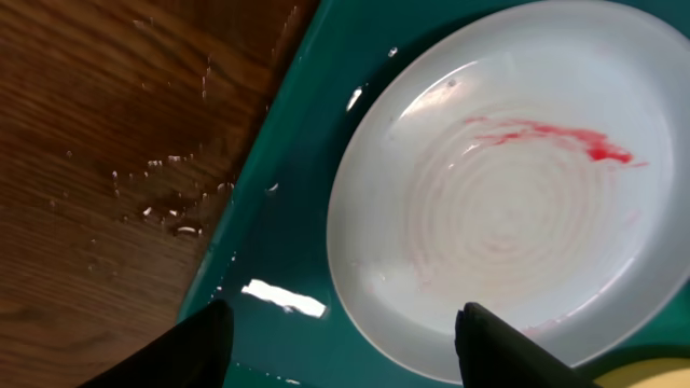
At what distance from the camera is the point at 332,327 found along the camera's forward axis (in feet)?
0.627

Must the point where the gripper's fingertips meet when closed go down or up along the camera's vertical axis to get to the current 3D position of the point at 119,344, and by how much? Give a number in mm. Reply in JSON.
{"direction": "down", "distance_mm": 46}

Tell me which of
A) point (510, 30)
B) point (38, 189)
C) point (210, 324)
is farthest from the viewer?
point (38, 189)

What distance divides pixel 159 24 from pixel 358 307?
152mm

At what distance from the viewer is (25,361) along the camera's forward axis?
0.183 metres

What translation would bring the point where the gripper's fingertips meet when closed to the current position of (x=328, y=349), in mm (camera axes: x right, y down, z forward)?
(-9, 53, 101)

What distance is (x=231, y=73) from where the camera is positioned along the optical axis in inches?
5.78

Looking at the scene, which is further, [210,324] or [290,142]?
[290,142]

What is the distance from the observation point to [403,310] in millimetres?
189

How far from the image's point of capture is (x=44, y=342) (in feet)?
0.592

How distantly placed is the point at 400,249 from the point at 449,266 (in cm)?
2.9

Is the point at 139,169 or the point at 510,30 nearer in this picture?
the point at 510,30

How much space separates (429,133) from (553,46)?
0.197 feet

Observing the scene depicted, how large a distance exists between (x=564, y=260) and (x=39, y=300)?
10.70 inches

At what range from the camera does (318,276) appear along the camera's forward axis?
0.589 ft

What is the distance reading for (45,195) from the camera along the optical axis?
156 millimetres

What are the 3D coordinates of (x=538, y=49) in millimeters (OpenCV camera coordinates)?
(79, -60, 143)

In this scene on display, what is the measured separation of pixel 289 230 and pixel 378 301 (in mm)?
61

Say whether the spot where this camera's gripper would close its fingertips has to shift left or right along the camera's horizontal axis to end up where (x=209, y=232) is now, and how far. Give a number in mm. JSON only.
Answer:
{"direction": "left", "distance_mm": 65}

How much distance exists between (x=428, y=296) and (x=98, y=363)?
0.182 metres

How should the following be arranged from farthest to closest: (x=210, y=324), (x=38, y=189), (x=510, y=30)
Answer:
(x=38, y=189) → (x=510, y=30) → (x=210, y=324)

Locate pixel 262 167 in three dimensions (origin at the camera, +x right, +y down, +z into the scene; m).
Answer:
(-0.036, -0.012, 0.153)

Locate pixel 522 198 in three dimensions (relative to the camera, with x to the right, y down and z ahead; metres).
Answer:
(0.088, 0.002, 0.174)

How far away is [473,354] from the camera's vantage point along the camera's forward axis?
85 millimetres

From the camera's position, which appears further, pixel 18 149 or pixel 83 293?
pixel 83 293

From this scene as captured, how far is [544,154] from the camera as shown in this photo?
0.546 ft

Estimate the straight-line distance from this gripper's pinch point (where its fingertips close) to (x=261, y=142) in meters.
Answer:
0.083
